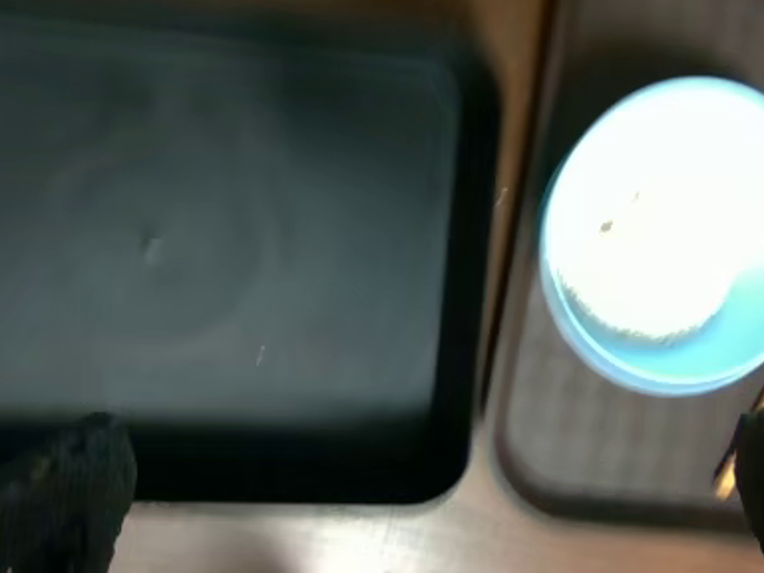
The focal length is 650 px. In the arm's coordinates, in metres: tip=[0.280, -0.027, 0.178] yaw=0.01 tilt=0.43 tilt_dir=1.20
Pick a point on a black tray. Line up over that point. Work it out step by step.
Black tray: at (148, 225)
Going straight down, the gripper lands at: (353, 268)
Error right in the picture: about -0.084 m
Error up in the picture: about 0.019 m
Picture right, in the arm's axes = (cos(yaw), sin(yaw)) = (cos(0.01), sin(0.01)) = (1.000, 0.010)
Picture up, in the arm's axes = (-sin(yaw), cos(yaw)) = (-0.010, 1.000)
Move = error right * picture right + error up * picture up = -0.084 * (1.000, 0.010) + 0.019 * (-0.010, 1.000) = (-0.084, 0.018) m
New position = tip + move = (0.280, -0.027) + (-0.084, 0.018) = (0.196, -0.009) m
Length of the move = sqrt((-0.084)^2 + 0.018^2) = 0.086 m
Lined up to begin with (within 0.02 m)? 0.086 >= 0.02, so no
